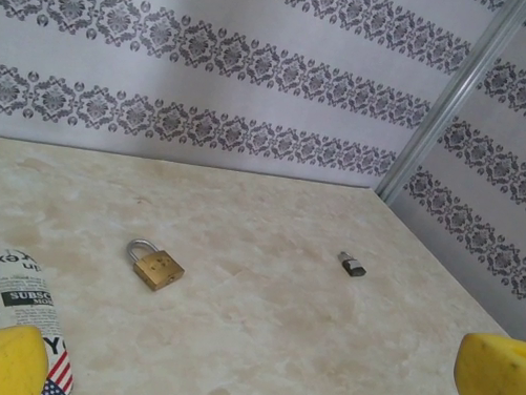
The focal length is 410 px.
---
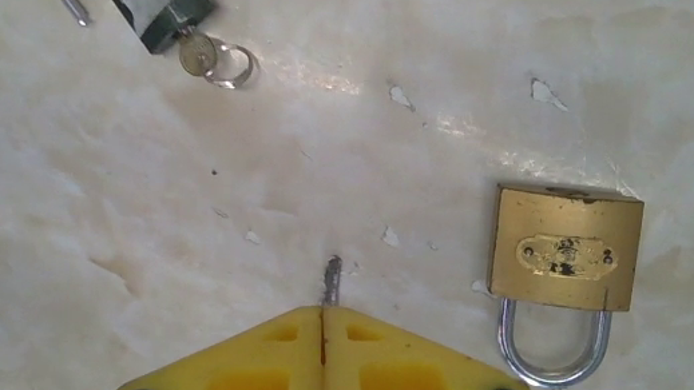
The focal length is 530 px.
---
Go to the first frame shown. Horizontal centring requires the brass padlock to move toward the right.
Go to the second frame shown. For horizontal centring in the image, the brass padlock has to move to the left.
